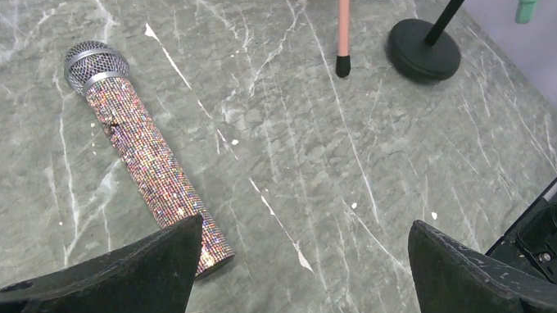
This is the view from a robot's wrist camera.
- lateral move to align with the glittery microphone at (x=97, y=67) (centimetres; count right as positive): -18.4
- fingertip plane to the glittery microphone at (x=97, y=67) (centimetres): 18.0
